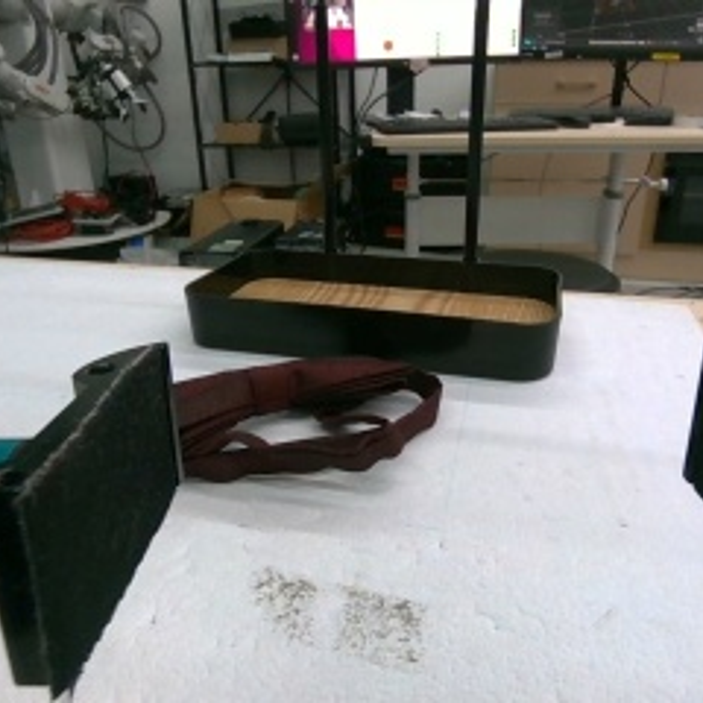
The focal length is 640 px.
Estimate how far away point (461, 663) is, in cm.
16.5
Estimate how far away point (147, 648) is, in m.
0.17
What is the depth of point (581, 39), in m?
1.69
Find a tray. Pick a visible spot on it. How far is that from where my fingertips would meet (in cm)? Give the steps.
Where the fingertips would meet: pixel (415, 399), depth ≈ 11.2 cm
Tray: pixel (376, 335), depth ≈ 31.5 cm
Ahead = object depth - fingertip depth = 31.5 - 11.2 = 20.3 cm
Right of the fingertips ≈ -0.3 cm
Down from the fingertips ≈ -1.7 cm
Total distance = sqrt(ahead^2 + right^2 + down^2) = sqrt(20.3^2 + (-0.3)^2 + (-1.7)^2) = 20.4 cm
